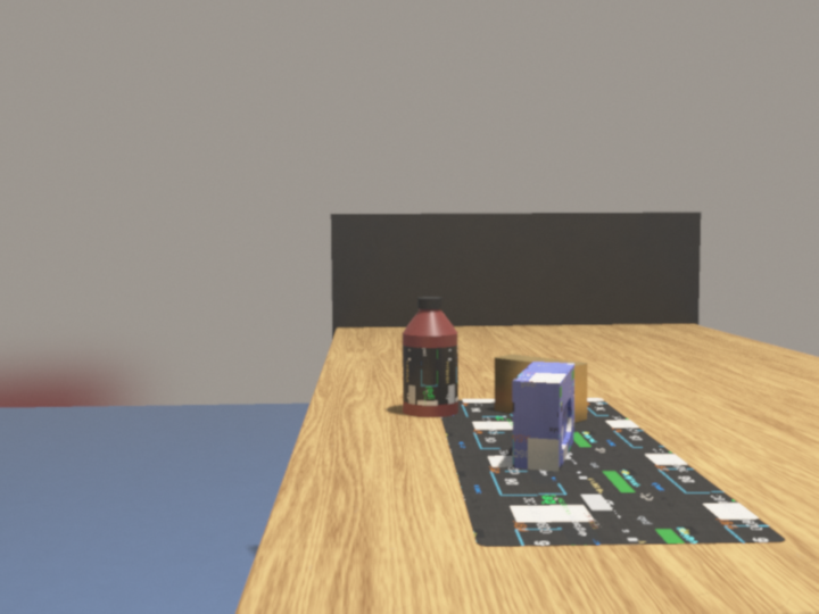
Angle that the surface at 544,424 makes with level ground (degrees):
90
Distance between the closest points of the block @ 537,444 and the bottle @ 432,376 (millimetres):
141
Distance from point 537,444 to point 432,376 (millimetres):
247
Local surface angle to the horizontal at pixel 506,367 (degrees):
90
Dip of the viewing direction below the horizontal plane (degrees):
5
